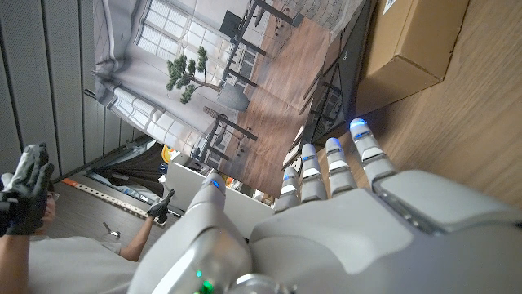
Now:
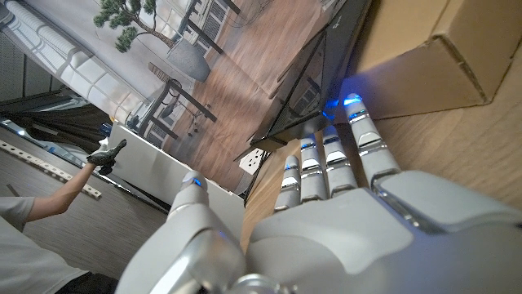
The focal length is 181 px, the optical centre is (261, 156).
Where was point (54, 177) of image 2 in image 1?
[131, 213]
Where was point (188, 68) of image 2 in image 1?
[233, 103]
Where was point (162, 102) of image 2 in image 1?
[215, 133]
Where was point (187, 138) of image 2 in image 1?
[236, 158]
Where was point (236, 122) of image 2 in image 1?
[274, 136]
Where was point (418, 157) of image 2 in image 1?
[410, 122]
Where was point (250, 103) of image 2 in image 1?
[283, 119]
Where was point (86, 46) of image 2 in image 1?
[161, 106]
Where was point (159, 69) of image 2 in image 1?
[211, 109]
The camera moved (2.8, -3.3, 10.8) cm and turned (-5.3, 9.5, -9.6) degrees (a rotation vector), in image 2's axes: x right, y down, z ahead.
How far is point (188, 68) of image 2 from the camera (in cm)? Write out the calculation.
Match in image 1: (233, 103)
Lens distortion: small, but non-square pixels can throw off triangulation
Depth ≈ 49.6 cm
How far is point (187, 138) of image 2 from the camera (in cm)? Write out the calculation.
Match in image 1: (236, 158)
Lens distortion: small
Without the rotation = (236, 158) rotated by (5.3, -9.5, 9.6) degrees = (206, 134)
Disparity in x = 206 − 187 = 19 px
Pixels from centre = 206 − 261 = -55 px
Depth = (focal length × move right − pixels from centre × move ahead) ÷ disparity = (181 × 2.8 − (-55) × 10.8) ÷ 19 = (506.8 − (-594)) ÷ 19 = 1100.8 ÷ 19 = 57.9 cm
